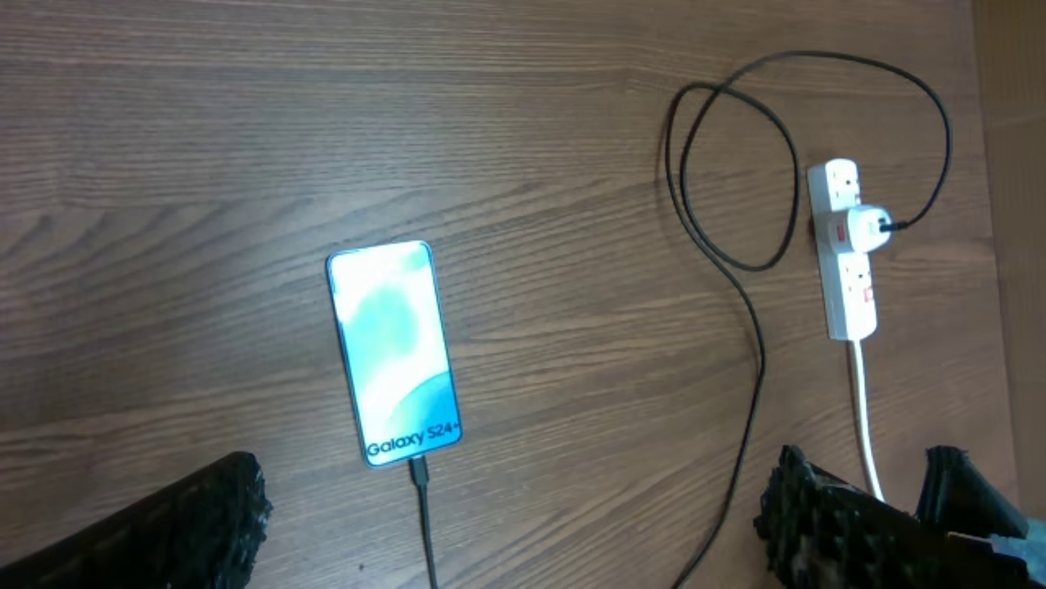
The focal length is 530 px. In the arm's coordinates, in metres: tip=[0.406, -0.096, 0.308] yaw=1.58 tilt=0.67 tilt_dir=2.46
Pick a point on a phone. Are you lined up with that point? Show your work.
Phone: at (383, 277)
Where the gripper would land if lowered straight down: (322, 358)
Gap right in the picture ≈ 0.040 m
Gap up in the picture ≈ 0.060 m
Picture right, in the arm's axes = (cos(yaw), sin(yaw)) = (cos(1.58), sin(1.58)) = (-0.009, 1.000)
Picture up, in the arm's axes = (-sin(yaw), cos(yaw)) = (-1.000, -0.009)
Move = gap right * picture right + gap up * picture up = 0.040 * (-0.009, 1.000) + 0.060 * (-1.000, -0.009) = (-0.060, 0.039) m
Goal = tip + move = (0.406, -0.096) + (-0.060, 0.039) = (0.346, -0.057) m
Distance to move = sqrt((-0.060)^2 + 0.039^2) = 0.072 m
Lined up (within 0.02 m)? 0.072 >= 0.02, so no
